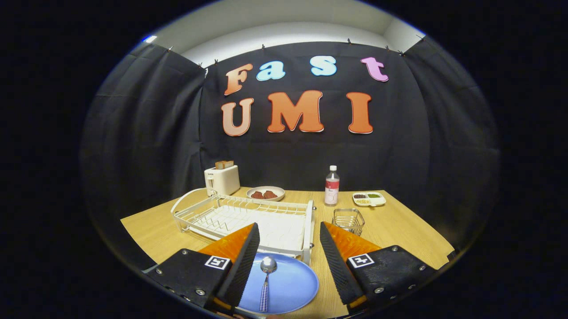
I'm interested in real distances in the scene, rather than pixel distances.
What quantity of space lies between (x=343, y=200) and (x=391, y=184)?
43.1 centimetres

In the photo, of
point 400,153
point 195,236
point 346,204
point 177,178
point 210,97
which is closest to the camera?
point 195,236

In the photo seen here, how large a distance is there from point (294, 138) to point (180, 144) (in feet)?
2.77

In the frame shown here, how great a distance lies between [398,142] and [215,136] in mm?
1267

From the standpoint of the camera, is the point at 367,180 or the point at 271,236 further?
the point at 367,180

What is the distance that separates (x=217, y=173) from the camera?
616 mm

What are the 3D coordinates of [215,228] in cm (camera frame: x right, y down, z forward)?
(-23.0, 22.9, 37.4)

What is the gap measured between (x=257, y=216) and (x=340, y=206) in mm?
344

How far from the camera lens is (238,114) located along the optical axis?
91.1 centimetres

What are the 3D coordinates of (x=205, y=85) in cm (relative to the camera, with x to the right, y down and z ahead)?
(-72.7, -80.4, 92.9)

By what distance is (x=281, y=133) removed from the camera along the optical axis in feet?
2.86

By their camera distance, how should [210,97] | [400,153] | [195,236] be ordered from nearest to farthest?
1. [195,236]
2. [400,153]
3. [210,97]

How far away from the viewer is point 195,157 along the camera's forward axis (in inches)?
37.97

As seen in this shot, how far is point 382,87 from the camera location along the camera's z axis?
666mm

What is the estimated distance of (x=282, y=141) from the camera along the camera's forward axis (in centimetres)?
87.9

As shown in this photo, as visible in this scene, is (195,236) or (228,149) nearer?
(195,236)

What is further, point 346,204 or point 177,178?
point 177,178

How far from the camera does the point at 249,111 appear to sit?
2.924ft

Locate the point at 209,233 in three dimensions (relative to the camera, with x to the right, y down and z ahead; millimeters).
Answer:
(-191, 190, 277)

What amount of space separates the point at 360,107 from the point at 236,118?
81.4 centimetres

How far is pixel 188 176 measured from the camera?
0.91 metres

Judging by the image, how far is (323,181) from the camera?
2.815 feet

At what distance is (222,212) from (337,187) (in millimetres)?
468
